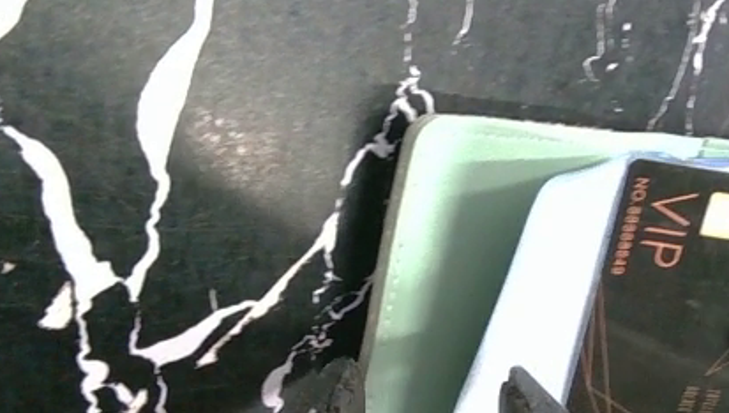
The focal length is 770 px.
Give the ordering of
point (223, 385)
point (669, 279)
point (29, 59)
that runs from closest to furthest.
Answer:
1. point (29, 59)
2. point (223, 385)
3. point (669, 279)

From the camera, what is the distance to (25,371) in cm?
12.3

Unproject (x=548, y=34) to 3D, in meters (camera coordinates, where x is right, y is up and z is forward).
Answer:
(0.038, 0.036, 0.160)

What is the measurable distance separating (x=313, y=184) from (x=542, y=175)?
0.180ft

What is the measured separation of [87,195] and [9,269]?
0.051ft

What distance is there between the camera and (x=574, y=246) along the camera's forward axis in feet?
0.57

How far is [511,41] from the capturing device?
155 mm

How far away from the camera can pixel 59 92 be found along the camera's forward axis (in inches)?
4.45

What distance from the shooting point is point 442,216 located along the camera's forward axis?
6.03 inches

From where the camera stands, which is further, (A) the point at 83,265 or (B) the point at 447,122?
(B) the point at 447,122

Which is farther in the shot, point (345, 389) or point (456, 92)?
point (456, 92)

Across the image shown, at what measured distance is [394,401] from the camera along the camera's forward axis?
0.16 metres

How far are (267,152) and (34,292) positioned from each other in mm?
42

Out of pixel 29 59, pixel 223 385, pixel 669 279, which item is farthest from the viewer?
pixel 669 279

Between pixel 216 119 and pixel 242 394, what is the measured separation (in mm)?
54

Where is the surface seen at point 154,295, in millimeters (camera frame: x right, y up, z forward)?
(-35, -15, 131)

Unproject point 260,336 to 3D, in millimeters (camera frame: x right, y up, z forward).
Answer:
(-19, -25, 145)

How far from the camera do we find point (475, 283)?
166 millimetres

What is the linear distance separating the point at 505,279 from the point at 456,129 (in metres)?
0.04

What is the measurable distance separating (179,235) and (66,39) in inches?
1.36

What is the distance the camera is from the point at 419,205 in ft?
0.49

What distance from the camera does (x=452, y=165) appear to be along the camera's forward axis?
151mm

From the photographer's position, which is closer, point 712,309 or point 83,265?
point 83,265
